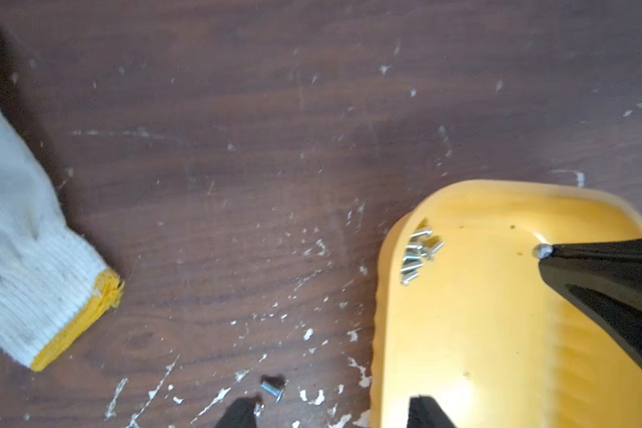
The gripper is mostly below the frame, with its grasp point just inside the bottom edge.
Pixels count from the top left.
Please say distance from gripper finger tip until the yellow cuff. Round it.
17 centimeters
